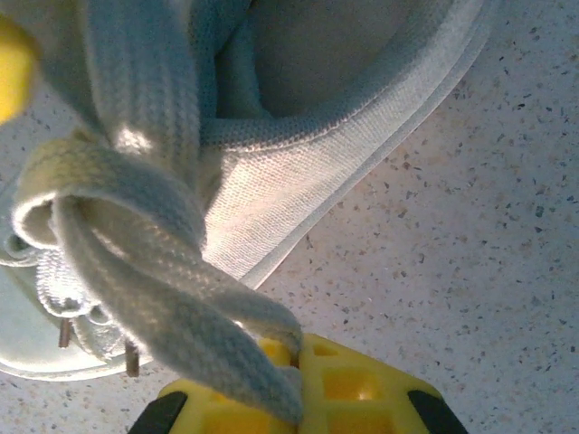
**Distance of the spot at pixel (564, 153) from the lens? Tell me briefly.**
Roughly 144 mm.

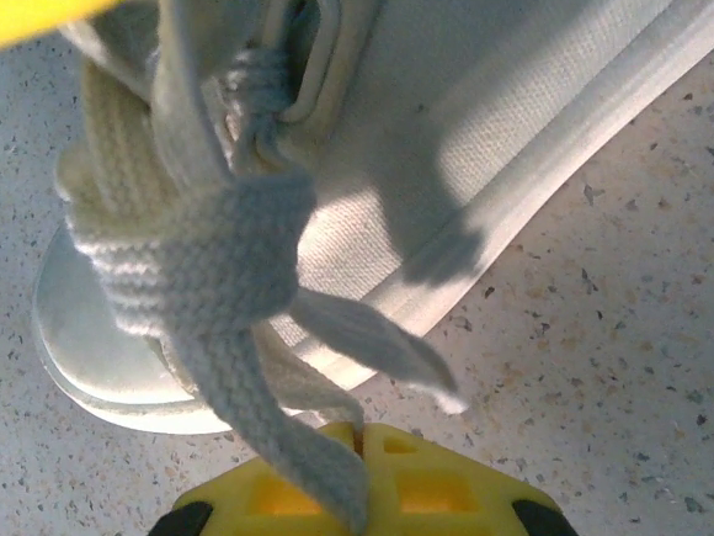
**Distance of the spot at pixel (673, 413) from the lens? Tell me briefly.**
Roughly 121 mm.

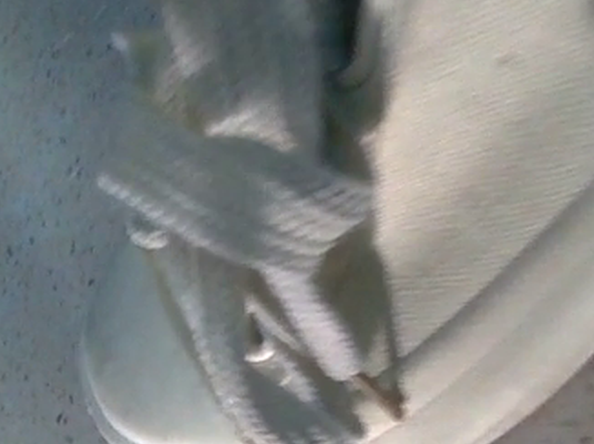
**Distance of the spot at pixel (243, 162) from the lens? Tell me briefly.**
Roughly 98 mm.

